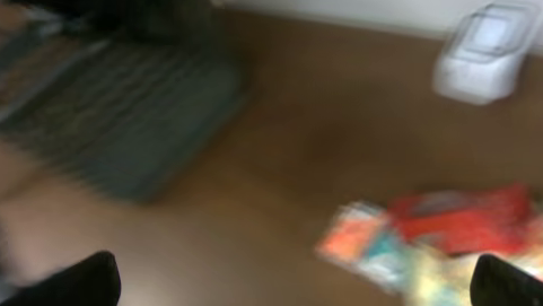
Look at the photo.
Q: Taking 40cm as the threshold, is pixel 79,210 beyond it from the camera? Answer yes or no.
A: Yes.
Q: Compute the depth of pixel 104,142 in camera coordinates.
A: 57.8cm.
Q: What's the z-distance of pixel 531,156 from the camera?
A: 45.2cm.
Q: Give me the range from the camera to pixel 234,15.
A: 103.4cm.
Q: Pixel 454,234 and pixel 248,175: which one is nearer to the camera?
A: Pixel 454,234.
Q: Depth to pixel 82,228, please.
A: 70.5cm.
